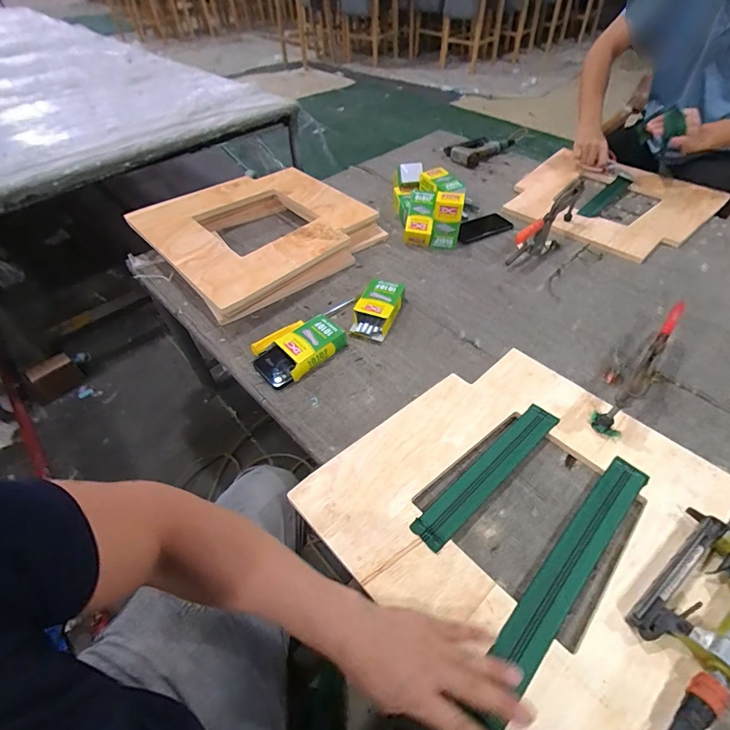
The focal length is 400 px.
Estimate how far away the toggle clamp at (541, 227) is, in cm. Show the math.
Opposite edges: (505, 265), (584, 189)
Real span across the view ~ 26.2 cm
Apparent span = sqrt((584 - 505)**2 + (265 - 189)**2) = 110 px
Depth = focal length * real span / apparent span = 400 * 26.2 / 110 = 95.3 cm
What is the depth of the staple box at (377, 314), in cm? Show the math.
Opposite edges: (390, 281), (362, 337)
Real span across the view ~ 12.6 cm
Apparent span = sqrt((390 - 362)**2 + (337 - 281)**2) = 63 px
Depth = focal length * real span / apparent span = 400 * 12.6 / 63 = 80.0 cm
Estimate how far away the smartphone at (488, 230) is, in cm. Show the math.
Opposite edges: (457, 241), (512, 223)
Real span across the view ~ 14.9 cm
Apparent span = sqrt((512 - 457)**2 + (241 - 223)**2) = 58 px
Depth = focal length * real span / apparent span = 400 * 14.9 / 58 = 102.8 cm
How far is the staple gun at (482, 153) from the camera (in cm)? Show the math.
Opposite edges: (449, 158), (515, 142)
Real span across the view ~ 23.1 cm
Apparent span = sqrt((515 - 449)**2 + (158 - 142)**2) = 68 px
Depth = focal length * real span / apparent span = 400 * 23.1 / 68 = 135.9 cm
